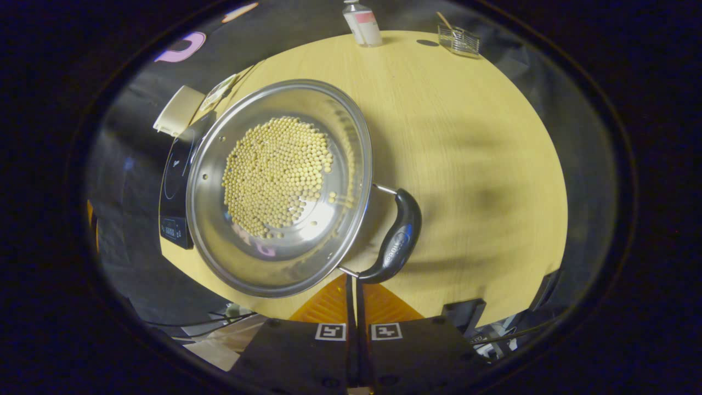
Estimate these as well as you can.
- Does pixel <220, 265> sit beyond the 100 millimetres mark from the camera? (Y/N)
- Y
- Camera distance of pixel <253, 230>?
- 218 millimetres
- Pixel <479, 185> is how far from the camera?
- 166 millimetres
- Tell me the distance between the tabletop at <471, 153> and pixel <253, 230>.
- 310 millimetres
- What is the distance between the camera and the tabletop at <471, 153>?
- 172 millimetres
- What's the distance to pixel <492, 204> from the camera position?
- 159 millimetres
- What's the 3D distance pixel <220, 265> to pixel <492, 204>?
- 357 millimetres
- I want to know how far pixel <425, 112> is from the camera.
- 194 millimetres
